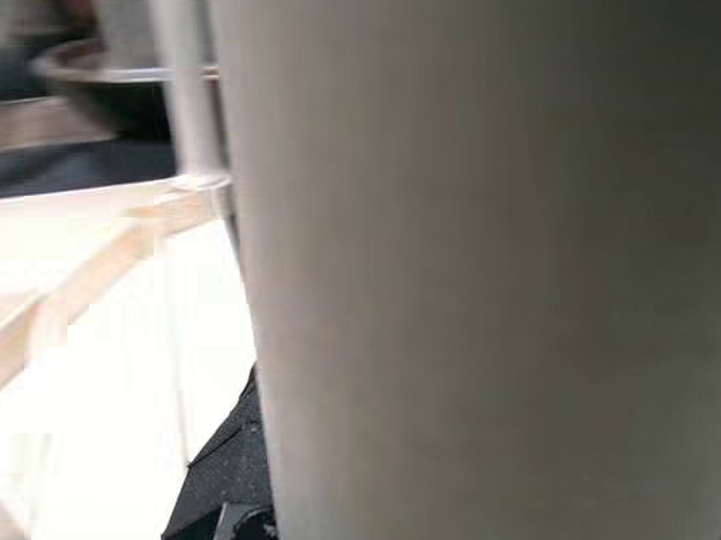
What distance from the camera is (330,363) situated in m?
0.051

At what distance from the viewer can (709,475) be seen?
52 millimetres

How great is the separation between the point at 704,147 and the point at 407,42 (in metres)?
0.021

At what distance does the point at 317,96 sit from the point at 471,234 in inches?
0.59

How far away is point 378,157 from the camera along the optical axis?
0.040m

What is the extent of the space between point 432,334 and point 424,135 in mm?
16

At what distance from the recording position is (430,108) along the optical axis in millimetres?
37

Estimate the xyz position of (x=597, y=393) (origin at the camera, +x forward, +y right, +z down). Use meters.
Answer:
(0.045, 0.020, 0.010)

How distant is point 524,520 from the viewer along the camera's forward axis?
5.2 centimetres

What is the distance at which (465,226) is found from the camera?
0.040 metres

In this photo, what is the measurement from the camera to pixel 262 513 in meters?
0.061

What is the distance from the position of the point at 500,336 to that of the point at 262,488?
35 millimetres

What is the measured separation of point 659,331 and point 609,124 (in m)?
0.017

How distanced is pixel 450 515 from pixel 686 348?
2.7 cm

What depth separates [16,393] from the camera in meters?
0.241

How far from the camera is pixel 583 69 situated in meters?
0.035

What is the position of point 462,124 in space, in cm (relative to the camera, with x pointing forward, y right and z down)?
(3.7, 0.7, -1.0)

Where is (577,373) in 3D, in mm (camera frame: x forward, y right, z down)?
(44, 17, 8)
